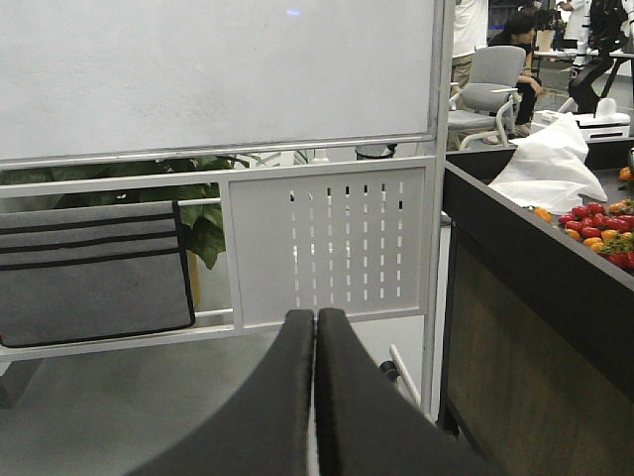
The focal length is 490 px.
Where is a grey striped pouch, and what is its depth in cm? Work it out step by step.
Location: (91, 273)
Edges: (86, 208), (98, 339)
Apparent size = √((98 − 86)² + (339 − 208)²) = 132 px
Actual size ≈ 28.6 cm
Distance = focal length × actual size / apparent size = 490 × 28.6 / 132 = 106.2 cm
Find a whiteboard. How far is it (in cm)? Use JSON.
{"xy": [102, 76], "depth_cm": 87.5}
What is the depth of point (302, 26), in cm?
89.1
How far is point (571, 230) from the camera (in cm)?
81.7
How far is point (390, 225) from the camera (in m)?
1.075
